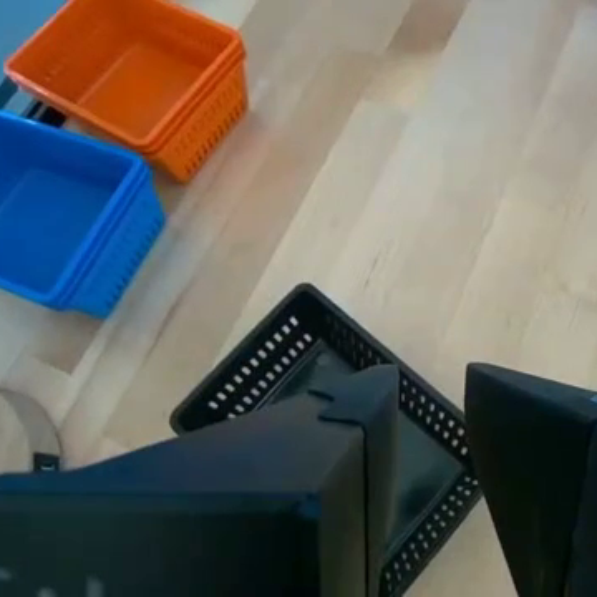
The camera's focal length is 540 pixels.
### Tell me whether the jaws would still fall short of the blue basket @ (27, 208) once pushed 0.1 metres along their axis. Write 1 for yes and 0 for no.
1

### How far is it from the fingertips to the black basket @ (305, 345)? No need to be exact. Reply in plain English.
The black basket @ (305, 345) is located 0.25 metres from the end effector's fingertips.

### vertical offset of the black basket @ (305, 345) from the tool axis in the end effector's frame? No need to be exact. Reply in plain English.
In the end effector's frame, the vertical correction needed to align with the black basket @ (305, 345) is 0.09 metres down.

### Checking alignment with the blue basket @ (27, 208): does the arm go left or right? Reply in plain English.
In this image, the blue basket @ (27, 208) sits on the gripper's left.

